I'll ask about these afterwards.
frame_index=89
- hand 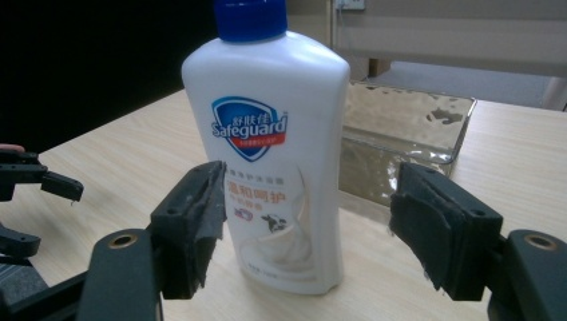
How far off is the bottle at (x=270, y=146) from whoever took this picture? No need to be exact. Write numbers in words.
one hundred sixty-four millimetres
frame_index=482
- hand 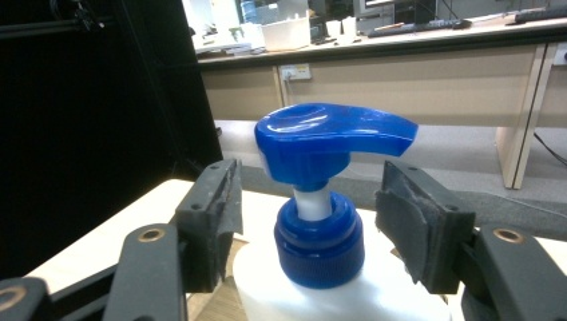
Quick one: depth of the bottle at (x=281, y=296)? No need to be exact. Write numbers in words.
one hundred nineteen millimetres
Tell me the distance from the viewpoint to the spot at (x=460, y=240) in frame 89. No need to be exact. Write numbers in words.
sixty-nine millimetres
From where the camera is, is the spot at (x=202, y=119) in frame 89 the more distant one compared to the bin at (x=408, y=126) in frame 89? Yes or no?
no
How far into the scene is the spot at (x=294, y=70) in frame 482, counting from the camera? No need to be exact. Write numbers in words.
one thousand five hundred ninety-five millimetres
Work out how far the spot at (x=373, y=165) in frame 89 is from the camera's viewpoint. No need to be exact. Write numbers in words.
two hundred ninety-eight millimetres
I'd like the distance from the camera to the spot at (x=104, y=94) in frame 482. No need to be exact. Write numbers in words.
one thousand two hundred eighty-one millimetres
